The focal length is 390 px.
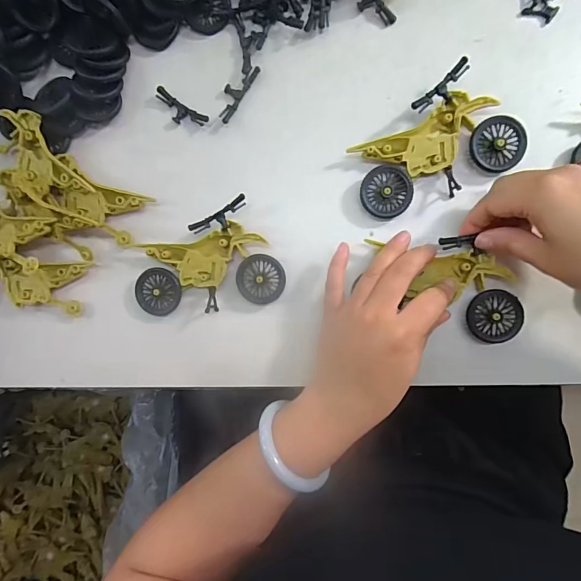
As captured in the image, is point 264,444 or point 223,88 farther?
point 223,88

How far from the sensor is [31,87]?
321 mm

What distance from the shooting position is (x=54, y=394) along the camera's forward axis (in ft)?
2.314

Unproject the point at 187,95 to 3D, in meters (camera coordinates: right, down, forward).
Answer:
(-0.082, -0.154, 0.310)

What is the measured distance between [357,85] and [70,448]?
0.659 meters

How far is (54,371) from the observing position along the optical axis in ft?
1.084

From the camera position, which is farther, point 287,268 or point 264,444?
point 287,268

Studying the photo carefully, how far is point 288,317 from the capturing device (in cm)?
30.8

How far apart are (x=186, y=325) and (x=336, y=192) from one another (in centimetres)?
16.0

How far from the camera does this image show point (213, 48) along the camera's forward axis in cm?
31.0

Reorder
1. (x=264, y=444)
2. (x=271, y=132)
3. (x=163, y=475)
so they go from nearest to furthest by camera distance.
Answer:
1. (x=264, y=444)
2. (x=271, y=132)
3. (x=163, y=475)

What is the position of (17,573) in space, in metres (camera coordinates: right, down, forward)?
(-0.448, 0.464, 0.633)

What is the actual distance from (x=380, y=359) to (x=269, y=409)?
9.9 cm

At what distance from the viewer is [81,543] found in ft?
2.033

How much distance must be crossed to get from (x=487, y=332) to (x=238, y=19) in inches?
11.94

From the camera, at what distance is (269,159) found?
12.08 inches

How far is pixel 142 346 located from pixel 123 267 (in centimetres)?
6.6

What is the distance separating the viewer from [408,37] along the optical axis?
29.7cm

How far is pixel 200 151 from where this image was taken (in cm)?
31.2

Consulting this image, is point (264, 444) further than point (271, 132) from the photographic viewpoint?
No

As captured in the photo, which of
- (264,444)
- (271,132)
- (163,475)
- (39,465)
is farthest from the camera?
(39,465)

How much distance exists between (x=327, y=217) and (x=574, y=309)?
0.637 ft

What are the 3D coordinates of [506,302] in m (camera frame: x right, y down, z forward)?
(0.155, 0.009, 0.284)
